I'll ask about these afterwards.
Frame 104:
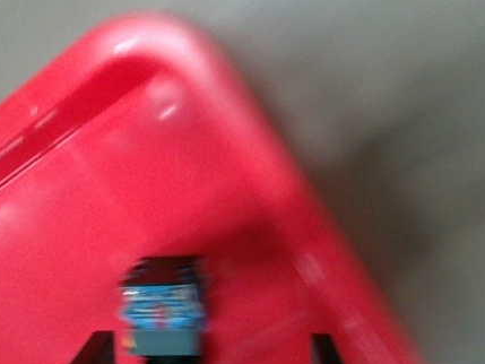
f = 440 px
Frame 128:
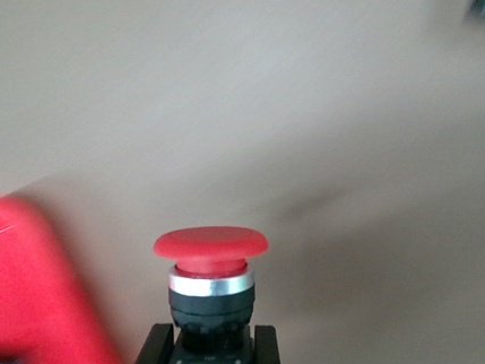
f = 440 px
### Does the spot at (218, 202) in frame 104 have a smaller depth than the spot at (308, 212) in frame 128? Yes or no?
yes

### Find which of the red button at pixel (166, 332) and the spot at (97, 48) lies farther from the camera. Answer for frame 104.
the red button at pixel (166, 332)

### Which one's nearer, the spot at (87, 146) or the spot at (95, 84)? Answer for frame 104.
the spot at (95, 84)

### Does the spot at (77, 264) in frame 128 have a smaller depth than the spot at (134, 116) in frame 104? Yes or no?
no

